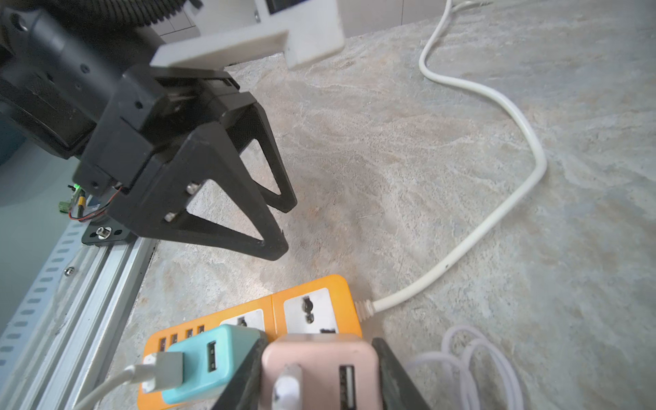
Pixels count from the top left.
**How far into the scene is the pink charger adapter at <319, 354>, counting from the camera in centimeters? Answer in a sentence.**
In camera coordinates, the pink charger adapter at <319, 354> has a depth of 7.4 cm.

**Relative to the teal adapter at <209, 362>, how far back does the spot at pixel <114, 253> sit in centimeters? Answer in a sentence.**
The depth gap between the teal adapter at <209, 362> and the farther spot at pixel <114, 253> is 15.2 cm.

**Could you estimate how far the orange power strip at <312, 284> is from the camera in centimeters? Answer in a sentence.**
The range from the camera to the orange power strip at <312, 284> is 16.7 cm.

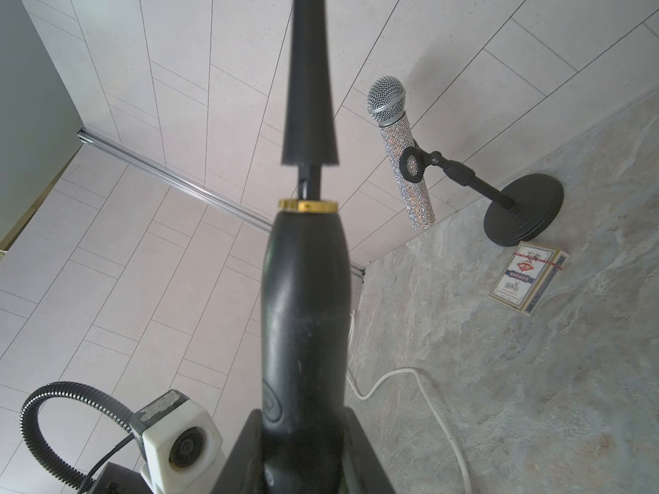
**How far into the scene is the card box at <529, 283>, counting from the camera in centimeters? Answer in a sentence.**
In camera coordinates, the card box at <529, 283> has a depth of 40.6 cm.

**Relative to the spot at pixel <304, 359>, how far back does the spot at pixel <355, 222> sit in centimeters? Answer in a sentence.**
The depth gap between the spot at pixel <304, 359> and the farther spot at pixel <355, 222> is 73.2 cm.

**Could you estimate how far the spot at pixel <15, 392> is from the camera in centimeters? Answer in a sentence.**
The range from the camera to the spot at pixel <15, 392> is 54.2 cm.

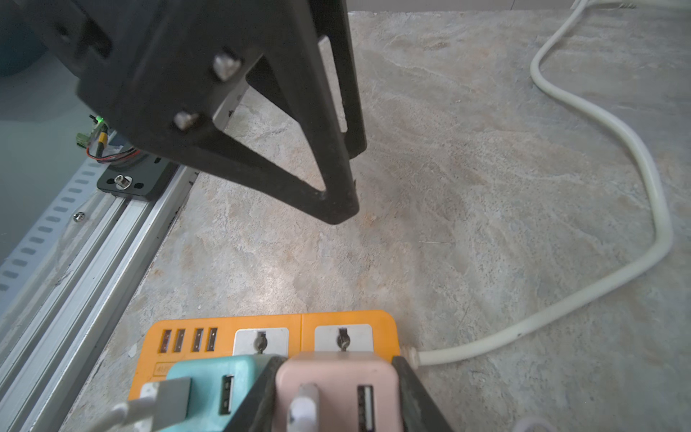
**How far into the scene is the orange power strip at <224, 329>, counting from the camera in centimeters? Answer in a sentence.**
In camera coordinates, the orange power strip at <224, 329> has a depth of 13.8 cm.

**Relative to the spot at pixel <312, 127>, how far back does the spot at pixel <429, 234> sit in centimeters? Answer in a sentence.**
The depth gap between the spot at pixel <312, 127> and the farther spot at pixel <429, 234> is 12.3 cm.

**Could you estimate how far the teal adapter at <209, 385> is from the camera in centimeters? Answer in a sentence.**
The range from the camera to the teal adapter at <209, 385> is 9.8 cm.

